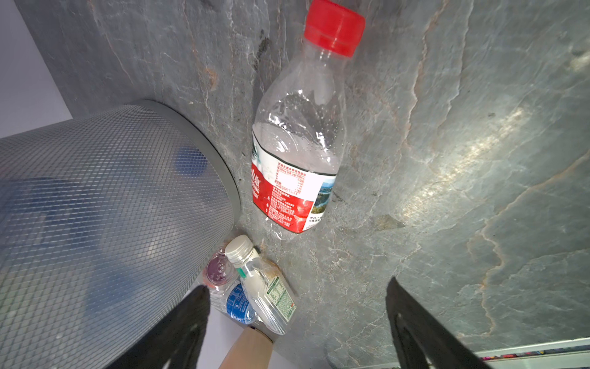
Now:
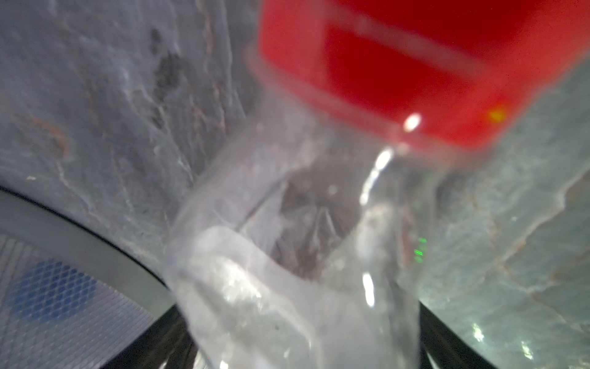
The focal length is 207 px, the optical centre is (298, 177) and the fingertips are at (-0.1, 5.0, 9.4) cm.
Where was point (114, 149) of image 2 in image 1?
[234, 82]
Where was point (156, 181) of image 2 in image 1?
[248, 99]
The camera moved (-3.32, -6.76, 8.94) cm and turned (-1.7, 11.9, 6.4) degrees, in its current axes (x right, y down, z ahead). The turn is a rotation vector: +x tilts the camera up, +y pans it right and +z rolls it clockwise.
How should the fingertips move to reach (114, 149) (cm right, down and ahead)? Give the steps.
In image 1: (234, 82)
Lens distortion: small, but non-square pixels can throw off triangulation
Estimated depth ~ 8.0 cm
Right of the camera = (x - centre x) * depth / focal length = (114 - 298) * 8.0 / 207 = -7.1 cm
Down from the camera = (y - centre y) * depth / focal length = (149 - 177) * 8.0 / 207 = -1.1 cm
From the fingertips = (right, down, depth) - fingertips = (-7.1, -1.1, 8.0) - (-0.1, 5.0, 9.4) = (-7.0, -6.1, -1.4) cm
Is that point where the fingertips would close? no
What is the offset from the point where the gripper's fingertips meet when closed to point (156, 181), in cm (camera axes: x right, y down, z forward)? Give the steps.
In image 1: (248, 99)
Lens distortion: small, but non-square pixels can throw off triangulation
Estimated depth ~ 8.7 cm
Right of the camera = (x - centre x) * depth / focal length = (156 - 298) * 8.7 / 207 = -6.0 cm
Down from the camera = (y - centre y) * depth / focal length = (181 - 177) * 8.7 / 207 = 0.2 cm
From the fingertips = (right, down, depth) - fingertips = (-6.0, 0.2, 8.7) - (-0.1, 5.0, 9.4) = (-5.9, -4.8, -0.7) cm
Is that point where the fingertips would close? no
